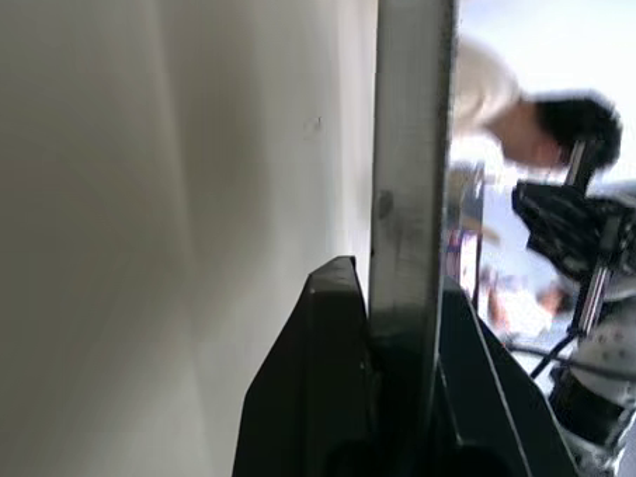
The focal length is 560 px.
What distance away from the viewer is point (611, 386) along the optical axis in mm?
404

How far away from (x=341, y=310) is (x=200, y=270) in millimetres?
48

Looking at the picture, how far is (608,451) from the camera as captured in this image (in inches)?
16.40

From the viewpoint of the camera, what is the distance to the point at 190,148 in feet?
0.363

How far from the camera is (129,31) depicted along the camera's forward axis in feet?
0.315

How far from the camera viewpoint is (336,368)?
2.56 inches

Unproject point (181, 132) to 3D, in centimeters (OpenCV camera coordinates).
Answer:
(-2.7, -2.1, 10.9)

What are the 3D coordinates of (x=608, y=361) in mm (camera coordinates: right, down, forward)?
(214, 91, 403)

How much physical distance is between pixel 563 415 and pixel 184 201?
0.407m

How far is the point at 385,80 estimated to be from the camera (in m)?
0.062

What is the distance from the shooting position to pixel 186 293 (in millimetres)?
108

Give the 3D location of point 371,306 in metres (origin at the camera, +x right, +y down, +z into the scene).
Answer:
(0.006, 0.008, 0.066)

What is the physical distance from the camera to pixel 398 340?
64 mm

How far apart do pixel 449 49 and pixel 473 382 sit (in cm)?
3.7

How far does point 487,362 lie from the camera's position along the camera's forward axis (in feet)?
0.214
